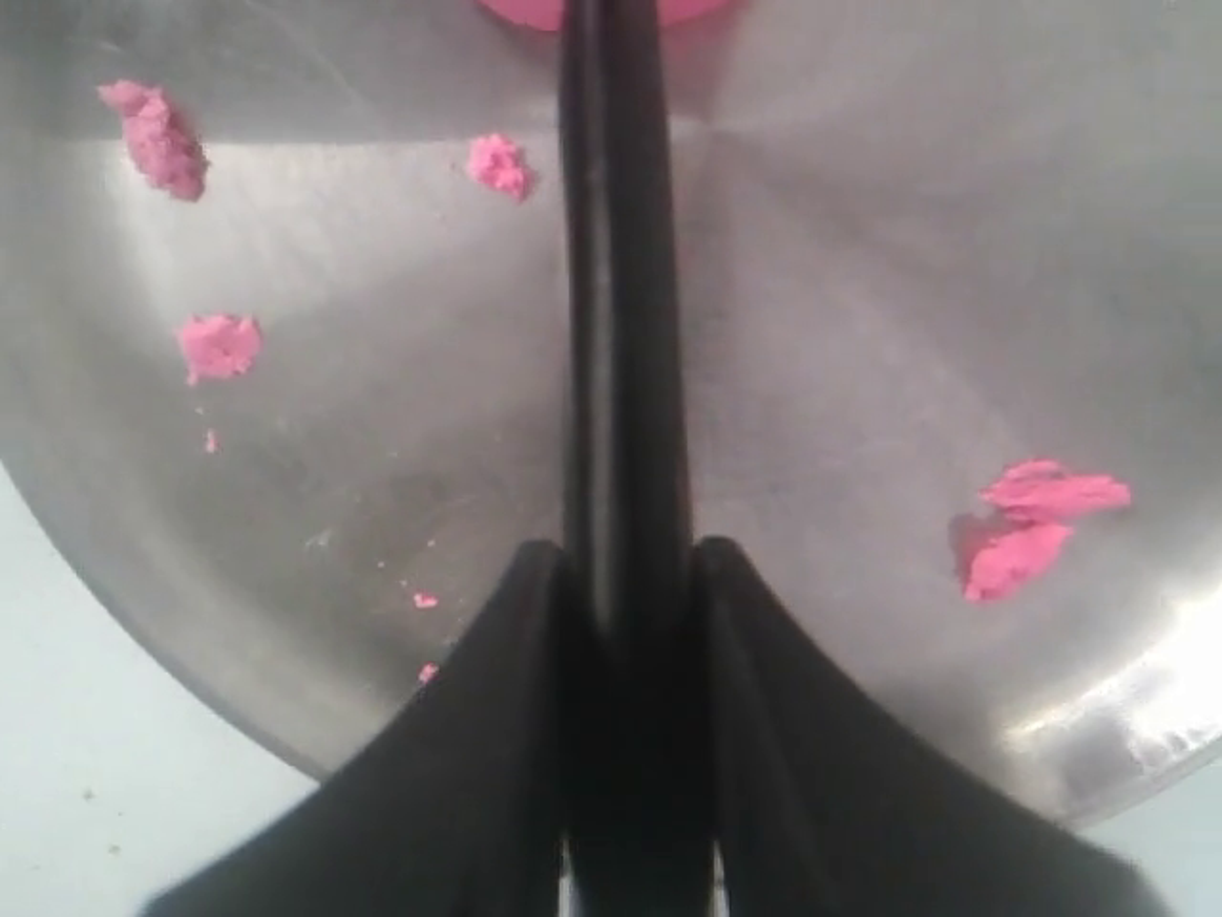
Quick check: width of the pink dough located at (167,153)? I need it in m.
About 0.011m.
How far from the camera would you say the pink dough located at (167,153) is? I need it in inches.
About 6.4in.
